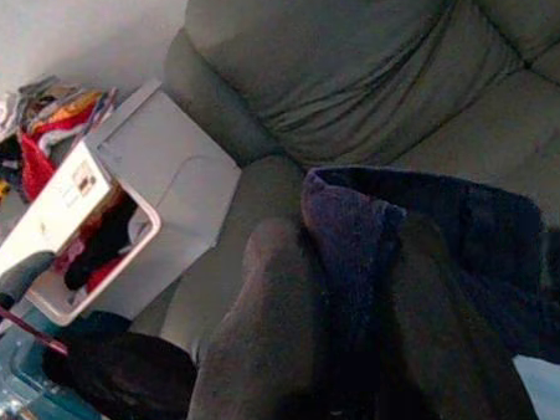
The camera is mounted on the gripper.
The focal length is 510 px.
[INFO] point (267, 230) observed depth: 8.1cm
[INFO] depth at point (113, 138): 84.2cm
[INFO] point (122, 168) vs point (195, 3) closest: Point (122, 168)
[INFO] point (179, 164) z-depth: 93.2cm
